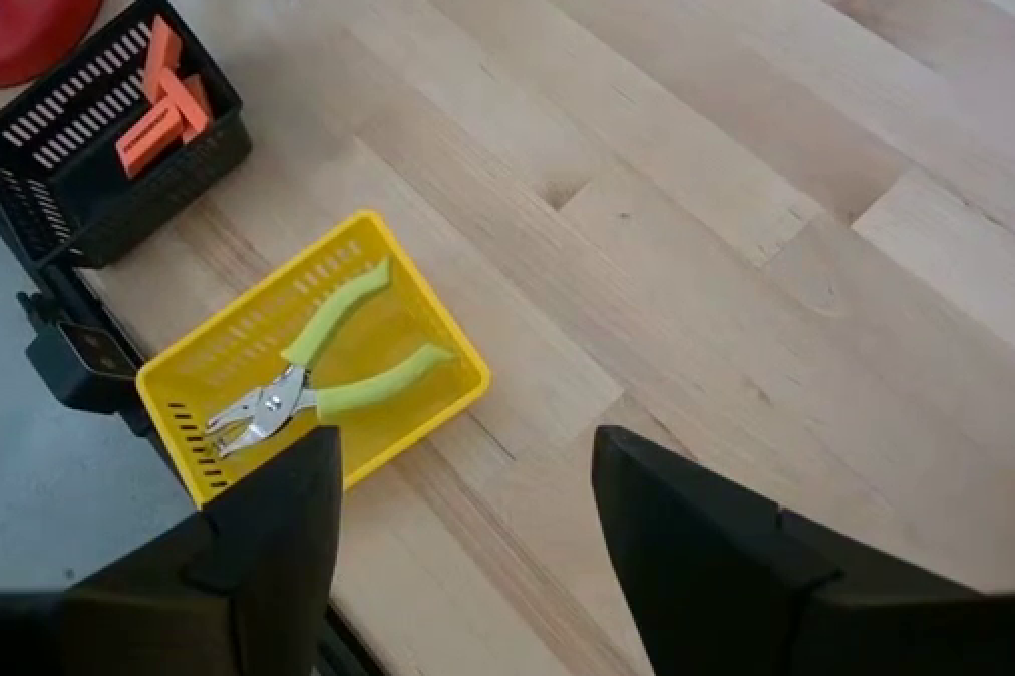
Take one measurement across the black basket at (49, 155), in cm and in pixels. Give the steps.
True span ~ 11.3 cm
Opposite edges: (53, 71), (168, 218)
Span in the image = sqrt((168 - 53)**2 + (218 - 71)**2) = 187 px
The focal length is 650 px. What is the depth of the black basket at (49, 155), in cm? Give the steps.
Distance from the camera = focal length * true span / span in the image = 650 * 11.3 / 187 = 39.3 cm
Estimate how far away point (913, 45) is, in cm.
34.4
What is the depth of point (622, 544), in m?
0.094
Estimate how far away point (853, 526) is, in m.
0.303
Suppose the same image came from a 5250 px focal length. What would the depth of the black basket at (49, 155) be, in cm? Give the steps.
Distance from the camera = focal length * true span / span in the image = 5250 * 11.3 / 187 = 317.2 cm
